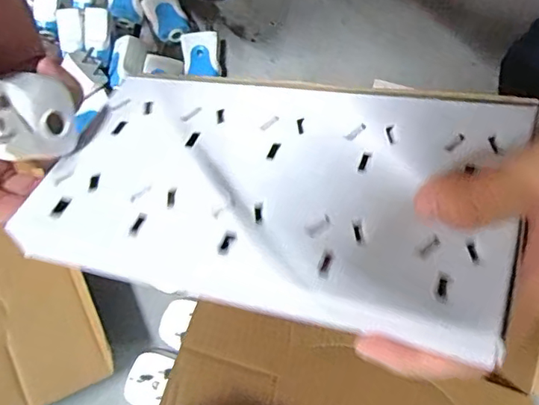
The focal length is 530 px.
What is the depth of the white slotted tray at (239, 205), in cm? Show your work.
Edge pixels: (4, 225), (510, 309)
True size ≈ 22.3 cm
Size in pixels = √((510 − 4)² + (309 − 225)²) = 513 px
Distance = focal length × true size ÷ size in pixels = 530 × 22.3 ÷ 513 = 23.0 cm
